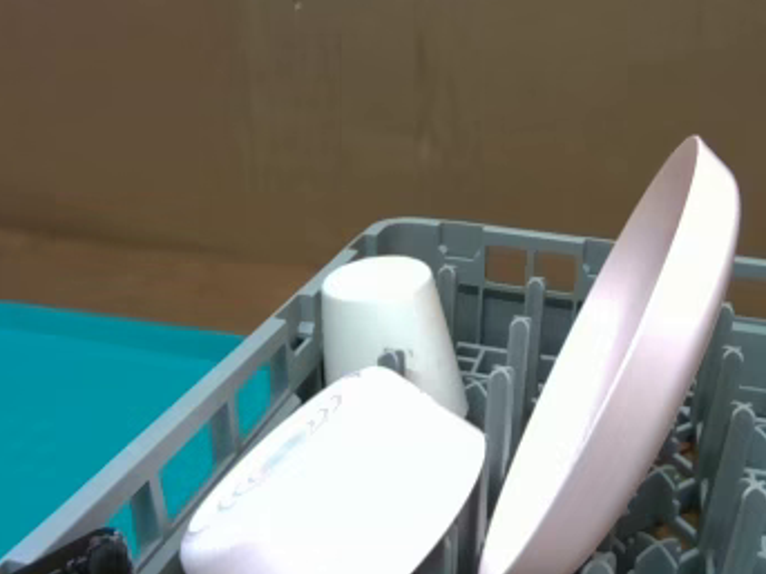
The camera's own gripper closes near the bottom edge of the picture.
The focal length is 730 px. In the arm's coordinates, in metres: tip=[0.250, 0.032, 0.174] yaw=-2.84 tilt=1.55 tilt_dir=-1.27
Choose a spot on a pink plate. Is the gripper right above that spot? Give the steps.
Pink plate: at (630, 354)
Going straight down, the gripper lands: below the picture
Gap right in the picture ≈ 0.039 m
Gap up in the picture ≈ 0.092 m
Picture right, in the arm's axes = (cos(yaw), sin(yaw)) = (cos(-2.84), sin(-2.84)) = (-0.955, -0.297)
Picture up, in the arm's axes = (-sin(yaw), cos(yaw)) = (0.297, -0.955)
Move = gap right × picture right + gap up × picture up = 0.039 × (-0.955, -0.297) + 0.092 × (0.297, -0.955) = (-0.010, -0.099) m
Target = tip + move = (0.250, 0.032) + (-0.010, -0.099) = (0.240, -0.067) m
Length of the move = √((-0.010)² + (-0.099)²) = 0.100 m
Lined up (within 0.02 m)? 0.100 ≥ 0.02, so no
